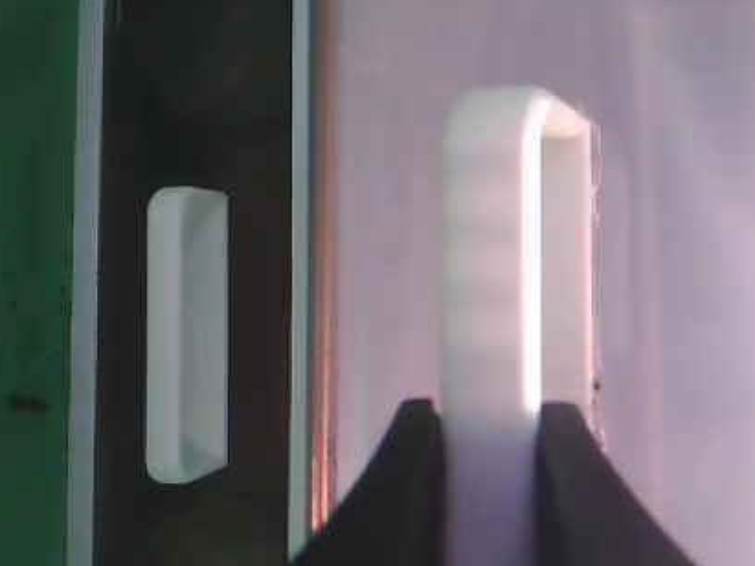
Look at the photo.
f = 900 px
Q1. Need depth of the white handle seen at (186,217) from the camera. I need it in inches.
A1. 12.0 inches

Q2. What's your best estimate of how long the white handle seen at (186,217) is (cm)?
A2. 9.7 centimeters

